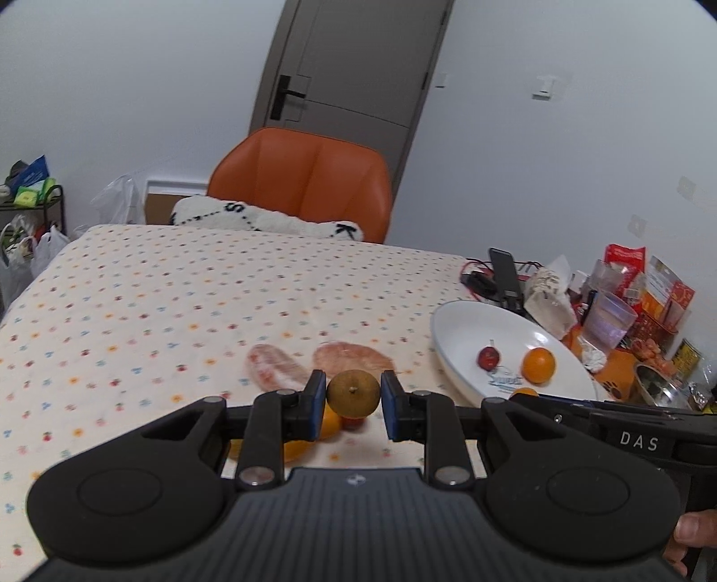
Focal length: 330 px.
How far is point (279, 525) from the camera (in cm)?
4.5
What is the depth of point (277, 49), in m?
1.23
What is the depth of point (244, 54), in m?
1.20
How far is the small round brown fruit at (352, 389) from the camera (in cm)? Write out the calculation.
Actual size ≈ 2.3 cm
Endpoints: (350, 369), (356, 420)
Size in pixels = √((356 − 350)² + (420 − 369)²) = 51 px
Distance = focal length × actual size / size in pixels = 330 × 2.3 / 51 = 14.9 cm
